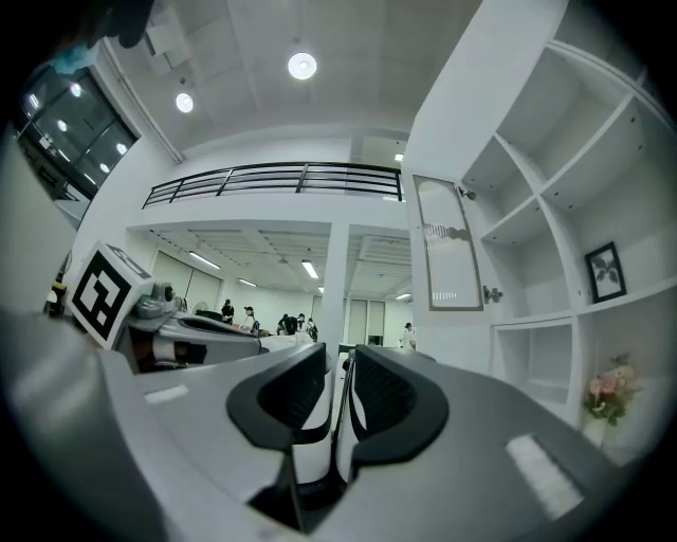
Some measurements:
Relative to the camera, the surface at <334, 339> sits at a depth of 1.5m.
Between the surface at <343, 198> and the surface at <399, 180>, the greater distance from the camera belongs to the surface at <399, 180>.
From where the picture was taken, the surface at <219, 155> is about 2.8m away.
